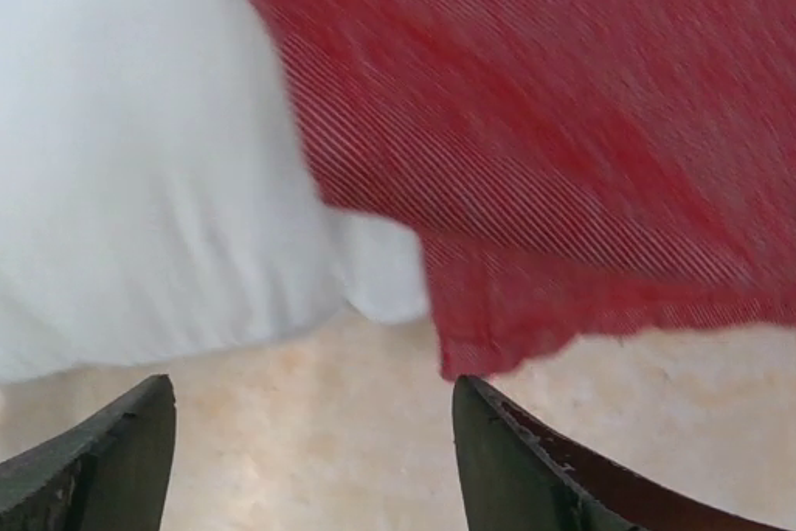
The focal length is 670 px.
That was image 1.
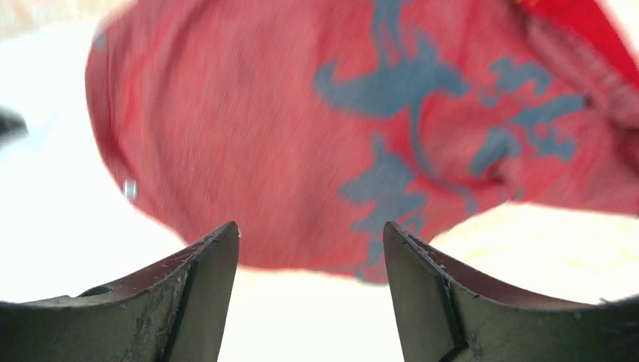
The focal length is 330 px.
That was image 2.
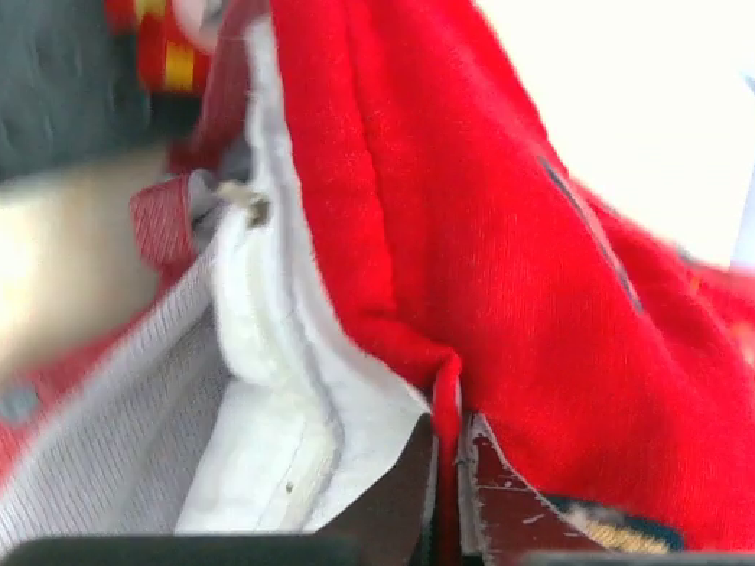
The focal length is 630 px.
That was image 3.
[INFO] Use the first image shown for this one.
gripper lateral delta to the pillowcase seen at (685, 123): right 9.9 cm
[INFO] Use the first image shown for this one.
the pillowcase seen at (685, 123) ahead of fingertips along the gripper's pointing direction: 7.1 cm
